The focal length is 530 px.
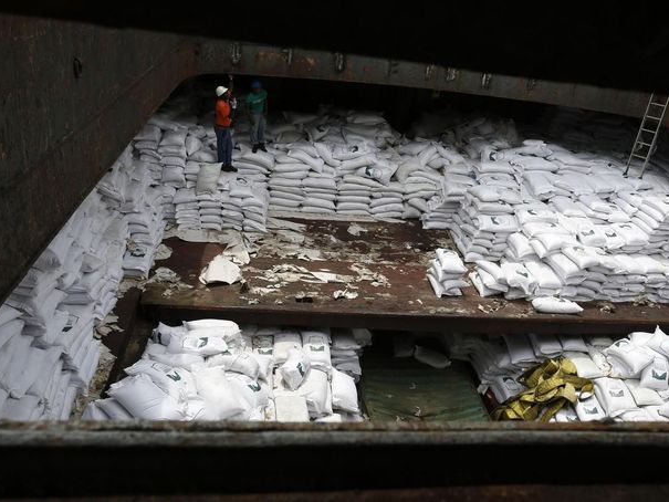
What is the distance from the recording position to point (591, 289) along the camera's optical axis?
6399mm

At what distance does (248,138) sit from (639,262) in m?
5.58

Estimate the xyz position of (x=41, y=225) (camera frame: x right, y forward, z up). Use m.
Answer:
(-1.47, 2.63, 0.13)

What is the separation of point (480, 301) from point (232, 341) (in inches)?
115

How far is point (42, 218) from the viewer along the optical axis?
8.65 ft

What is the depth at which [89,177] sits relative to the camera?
321 cm

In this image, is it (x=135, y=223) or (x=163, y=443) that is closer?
(x=163, y=443)

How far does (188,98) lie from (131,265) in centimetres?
353

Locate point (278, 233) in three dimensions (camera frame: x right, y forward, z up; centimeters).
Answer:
(-75, 702, 23)

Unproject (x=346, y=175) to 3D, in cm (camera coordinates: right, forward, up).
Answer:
(18, 757, 109)

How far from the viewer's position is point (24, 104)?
2.35 metres

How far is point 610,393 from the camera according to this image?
560cm

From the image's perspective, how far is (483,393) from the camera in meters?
6.67

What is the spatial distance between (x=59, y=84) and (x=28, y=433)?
7.09 ft

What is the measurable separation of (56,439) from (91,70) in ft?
8.64

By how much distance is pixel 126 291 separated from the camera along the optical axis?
539 cm

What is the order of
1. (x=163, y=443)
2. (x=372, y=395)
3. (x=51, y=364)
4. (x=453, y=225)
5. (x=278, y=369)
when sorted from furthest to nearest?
(x=453, y=225), (x=372, y=395), (x=278, y=369), (x=51, y=364), (x=163, y=443)

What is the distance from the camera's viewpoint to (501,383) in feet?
21.2

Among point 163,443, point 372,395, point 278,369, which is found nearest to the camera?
point 163,443

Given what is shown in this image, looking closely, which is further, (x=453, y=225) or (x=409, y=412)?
(x=453, y=225)

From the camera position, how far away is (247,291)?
5774mm

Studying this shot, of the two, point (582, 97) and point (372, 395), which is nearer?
point (372, 395)

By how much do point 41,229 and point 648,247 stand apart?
6722 mm
